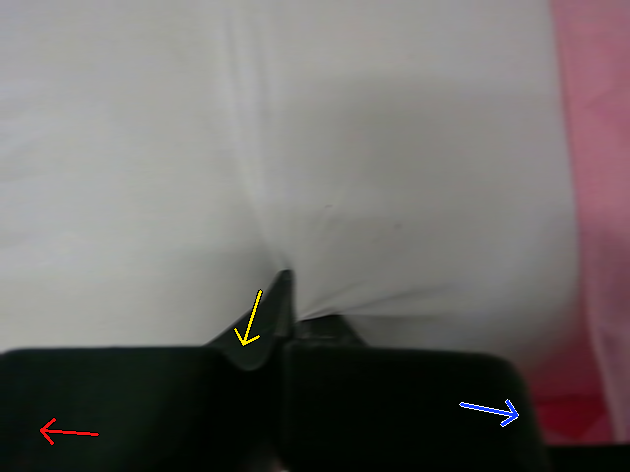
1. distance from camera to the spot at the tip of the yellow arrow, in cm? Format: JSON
{"estimate_cm": 7.9}
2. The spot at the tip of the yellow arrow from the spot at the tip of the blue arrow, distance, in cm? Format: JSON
{"estimate_cm": 5.9}
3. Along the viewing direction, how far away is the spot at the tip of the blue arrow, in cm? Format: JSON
{"estimate_cm": 3.0}
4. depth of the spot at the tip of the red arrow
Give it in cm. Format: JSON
{"estimate_cm": 2.9}
